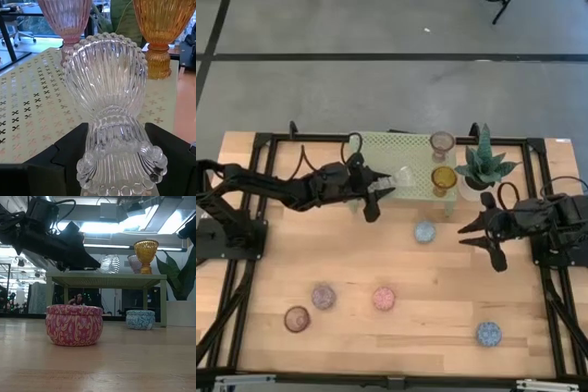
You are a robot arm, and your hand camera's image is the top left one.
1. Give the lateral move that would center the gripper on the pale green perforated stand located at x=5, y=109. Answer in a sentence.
Laterally, the pale green perforated stand located at x=5, y=109 lies away from the gripper tips by 10.3 centimetres left.
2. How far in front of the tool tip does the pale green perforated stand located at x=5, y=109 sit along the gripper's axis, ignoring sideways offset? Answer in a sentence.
In the gripper's forward direction, the gap from the tips to the pale green perforated stand located at x=5, y=109 measures 6.2 centimetres.
